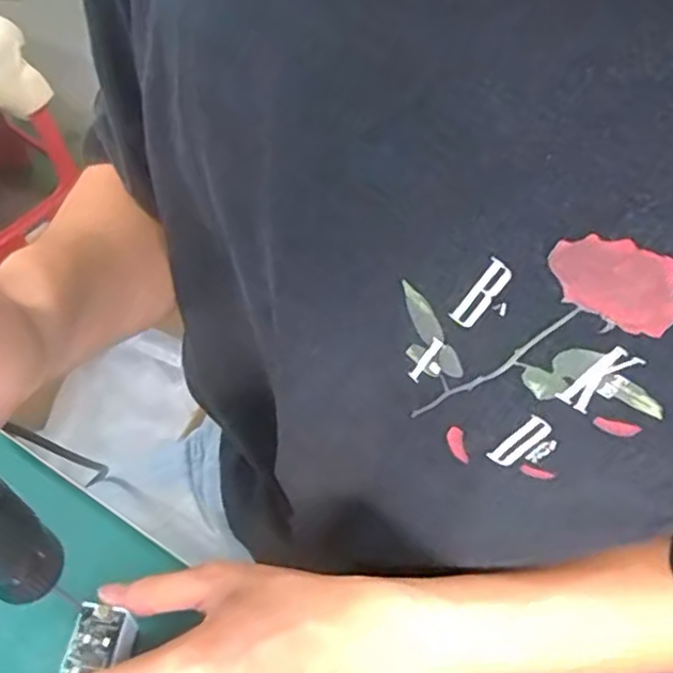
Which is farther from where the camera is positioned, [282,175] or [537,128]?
[282,175]

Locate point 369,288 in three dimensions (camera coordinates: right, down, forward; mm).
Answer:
(12, -18, 263)

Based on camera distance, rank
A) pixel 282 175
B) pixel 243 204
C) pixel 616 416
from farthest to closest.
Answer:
1. pixel 243 204
2. pixel 282 175
3. pixel 616 416

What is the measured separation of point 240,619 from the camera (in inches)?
11.60

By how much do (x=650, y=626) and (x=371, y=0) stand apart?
0.303 meters

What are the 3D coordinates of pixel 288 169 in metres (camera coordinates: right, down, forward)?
(-0.018, -0.061, 0.250)

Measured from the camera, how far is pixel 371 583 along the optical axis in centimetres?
32.7

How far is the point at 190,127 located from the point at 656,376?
8.08 inches

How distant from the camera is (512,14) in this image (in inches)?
7.13

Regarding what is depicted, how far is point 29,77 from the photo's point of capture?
124.4 cm

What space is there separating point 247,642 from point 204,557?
0.307 m

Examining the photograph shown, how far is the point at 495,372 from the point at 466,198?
0.211 ft

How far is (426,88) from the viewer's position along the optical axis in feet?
0.670

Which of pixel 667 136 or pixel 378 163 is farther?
pixel 378 163

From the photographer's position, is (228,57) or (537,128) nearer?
(537,128)

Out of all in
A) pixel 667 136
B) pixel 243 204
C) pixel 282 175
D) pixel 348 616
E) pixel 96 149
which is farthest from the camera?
pixel 96 149

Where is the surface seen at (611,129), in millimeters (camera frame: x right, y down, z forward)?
(70, -53, 186)

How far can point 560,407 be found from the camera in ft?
0.780

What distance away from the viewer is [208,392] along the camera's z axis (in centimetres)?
43.0

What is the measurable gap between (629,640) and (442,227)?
23.6cm

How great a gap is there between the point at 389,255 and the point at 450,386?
57 mm

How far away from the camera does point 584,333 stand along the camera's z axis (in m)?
0.217

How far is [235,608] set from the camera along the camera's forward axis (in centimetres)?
30.0
